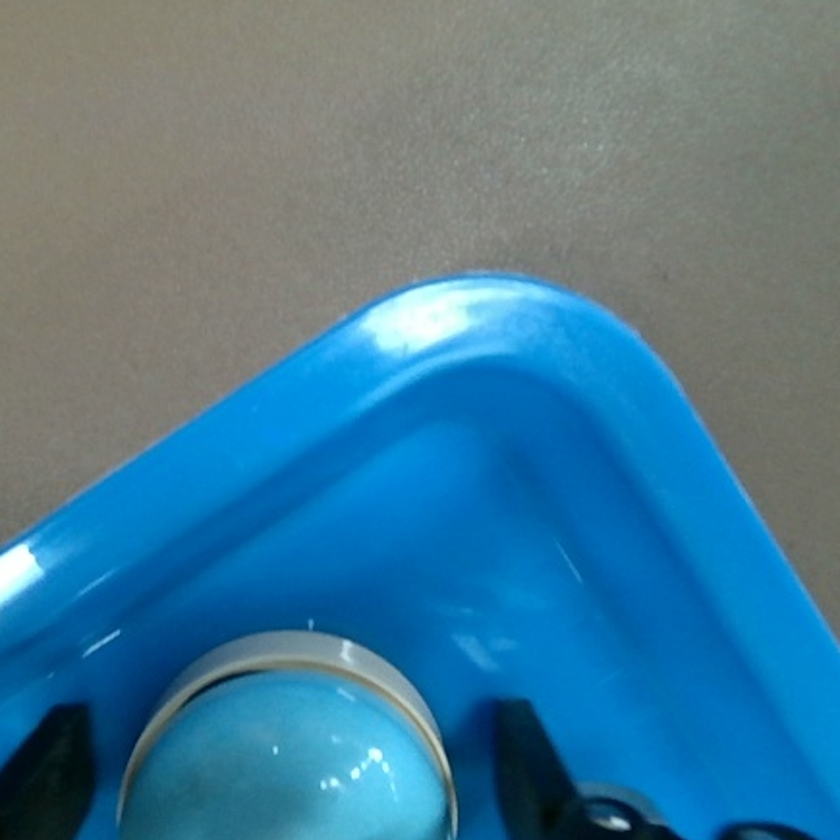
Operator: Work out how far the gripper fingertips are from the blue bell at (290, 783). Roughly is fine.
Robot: About 0.05 m straight-line.
